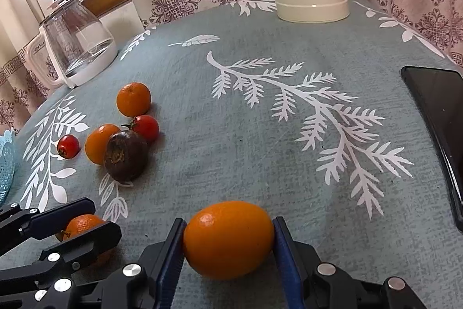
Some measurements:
<question>Would the left-right distance between the oval orange at (227,238) and the tomato at (68,146) start shrinking if the oval orange at (227,238) rolled toward the left of the picture? Return JSON.</question>
<answer>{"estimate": "yes"}</answer>
<question>If the dark brown fruit at (127,149) and the oval orange at (227,238) were packed in a box in reverse order from how the photo shows them, which side would the oval orange at (227,238) be on, left or right? Return JSON.</question>
<answer>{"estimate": "left"}</answer>
<question>Using the usual image convention with the origin at the top-left corner, which has a smaller row index: the tomato at (68,146) or the oval orange at (227,238)? Return JSON.</question>
<answer>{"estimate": "the tomato"}</answer>
<question>Starting from the middle of the photo, should the arm slide right or left to touch the dark brown fruit at (127,149)? Return JSON.</question>
<answer>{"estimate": "left"}</answer>
<question>Would a student be correct in claiming the camera is closer to the oval orange at (227,238) than to the tomato at (68,146)? Return JSON.</question>
<answer>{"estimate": "yes"}</answer>
<question>Which statement about distance from the camera is true: the oval orange at (227,238) is nearer or the tomato at (68,146) is nearer? Return JSON.</question>
<answer>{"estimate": "the oval orange is nearer"}</answer>
